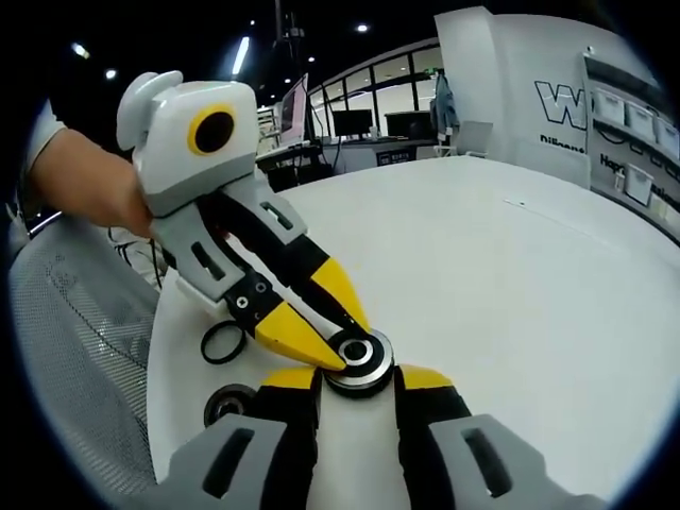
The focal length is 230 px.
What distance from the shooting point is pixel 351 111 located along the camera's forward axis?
6.645ft

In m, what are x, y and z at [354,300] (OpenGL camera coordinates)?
(0.003, -0.022, -0.127)

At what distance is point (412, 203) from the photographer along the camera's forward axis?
1.204 feet

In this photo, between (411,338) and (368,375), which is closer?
(368,375)

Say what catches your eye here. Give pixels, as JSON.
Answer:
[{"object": "black rubber ring", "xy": [239, 345]}]

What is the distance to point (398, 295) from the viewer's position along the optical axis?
0.182 m

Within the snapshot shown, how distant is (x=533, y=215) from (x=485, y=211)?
10.3 cm

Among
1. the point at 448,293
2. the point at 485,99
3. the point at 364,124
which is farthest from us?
the point at 364,124

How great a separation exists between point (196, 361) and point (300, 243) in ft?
0.438

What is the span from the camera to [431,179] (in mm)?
515

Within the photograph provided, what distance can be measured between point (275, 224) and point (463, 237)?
22.0cm

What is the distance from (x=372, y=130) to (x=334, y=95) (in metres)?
2.677

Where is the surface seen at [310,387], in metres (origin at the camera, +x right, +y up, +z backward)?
(-0.016, -0.053, -0.083)

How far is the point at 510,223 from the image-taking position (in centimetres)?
26.9

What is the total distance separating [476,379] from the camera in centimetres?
10.7

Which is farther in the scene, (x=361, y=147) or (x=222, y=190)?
(x=361, y=147)

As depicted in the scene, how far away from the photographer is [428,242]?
0.249m

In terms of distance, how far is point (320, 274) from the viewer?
4.88 inches
